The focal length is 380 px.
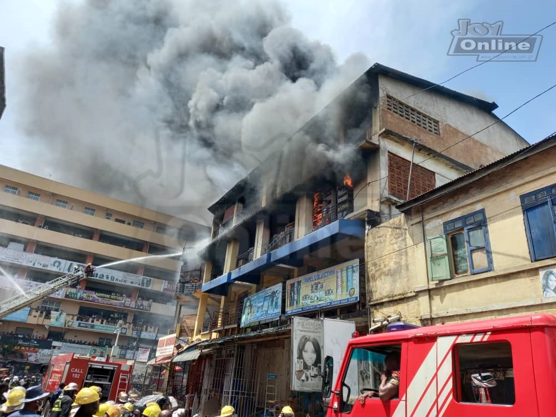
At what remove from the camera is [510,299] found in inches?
291

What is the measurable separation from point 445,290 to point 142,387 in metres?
25.7

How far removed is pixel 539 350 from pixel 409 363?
124 cm

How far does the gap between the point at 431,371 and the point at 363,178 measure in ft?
31.4

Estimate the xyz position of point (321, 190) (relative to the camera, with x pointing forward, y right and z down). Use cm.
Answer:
(1519, 170, -69)

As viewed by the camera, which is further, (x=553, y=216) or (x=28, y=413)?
(x=553, y=216)

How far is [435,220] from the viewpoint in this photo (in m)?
9.45

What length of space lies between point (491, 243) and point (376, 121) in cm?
631

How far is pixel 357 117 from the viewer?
14.3 metres

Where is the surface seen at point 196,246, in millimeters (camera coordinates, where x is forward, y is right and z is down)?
(28266, -5985, 2798)

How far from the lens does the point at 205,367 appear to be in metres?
19.3

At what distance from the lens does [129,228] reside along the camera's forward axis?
44.8 m

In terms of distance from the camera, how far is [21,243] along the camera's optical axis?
38.8 m

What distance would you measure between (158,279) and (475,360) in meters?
43.6

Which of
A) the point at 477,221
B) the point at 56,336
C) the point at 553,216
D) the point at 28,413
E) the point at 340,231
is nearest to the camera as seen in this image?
the point at 28,413

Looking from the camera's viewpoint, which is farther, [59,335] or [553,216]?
[59,335]

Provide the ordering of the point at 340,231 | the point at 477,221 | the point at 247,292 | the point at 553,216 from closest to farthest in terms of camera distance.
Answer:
the point at 553,216
the point at 477,221
the point at 340,231
the point at 247,292

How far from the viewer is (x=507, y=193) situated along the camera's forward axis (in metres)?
8.08

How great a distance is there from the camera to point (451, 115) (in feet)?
50.0

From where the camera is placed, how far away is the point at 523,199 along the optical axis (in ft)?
25.5

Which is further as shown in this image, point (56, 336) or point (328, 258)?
point (56, 336)

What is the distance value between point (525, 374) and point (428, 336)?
93cm

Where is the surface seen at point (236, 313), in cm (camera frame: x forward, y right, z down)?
(1858, -203, 506)
